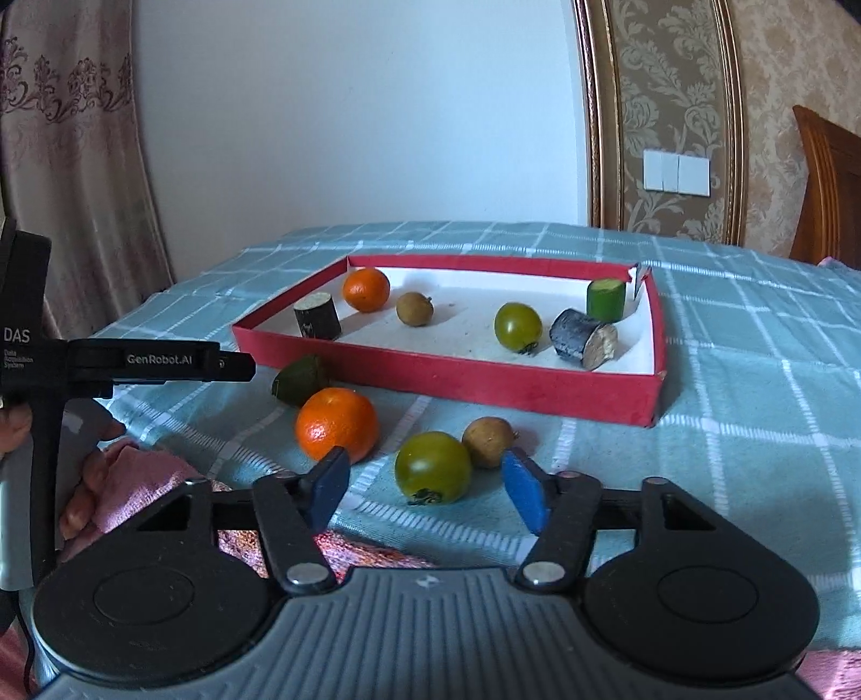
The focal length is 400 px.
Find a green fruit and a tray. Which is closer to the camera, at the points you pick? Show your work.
Green fruit: at (431, 465), depth ≈ 16.7 cm
Tray: at (479, 282), depth ≈ 39.6 cm
Comparison: 16.7 < 39.6
Closer: green fruit
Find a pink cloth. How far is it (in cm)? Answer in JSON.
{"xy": [139, 477], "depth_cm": 17.9}
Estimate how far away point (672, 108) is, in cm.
62.7
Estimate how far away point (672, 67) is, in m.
0.576
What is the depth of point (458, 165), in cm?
86.6
